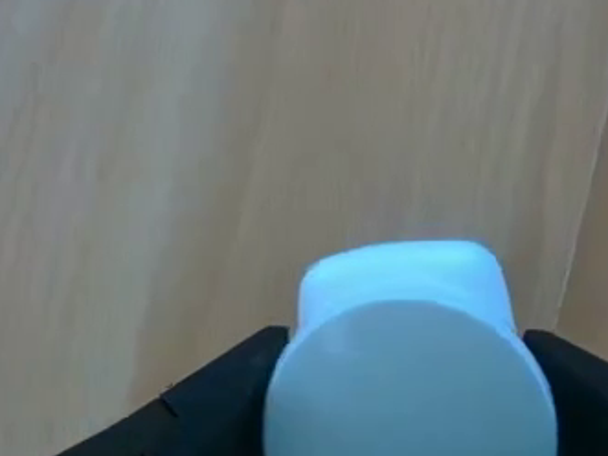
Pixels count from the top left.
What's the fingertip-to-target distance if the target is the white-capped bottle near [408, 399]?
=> 1.2 in.
